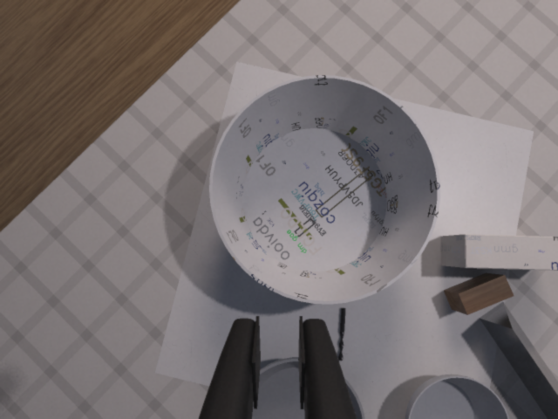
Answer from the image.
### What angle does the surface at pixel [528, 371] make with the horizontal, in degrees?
90

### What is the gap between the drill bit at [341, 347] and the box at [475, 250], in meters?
0.122

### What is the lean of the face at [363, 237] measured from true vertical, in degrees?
90

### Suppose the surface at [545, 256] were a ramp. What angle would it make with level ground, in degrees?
0

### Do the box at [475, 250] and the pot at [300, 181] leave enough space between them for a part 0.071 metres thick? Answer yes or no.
no

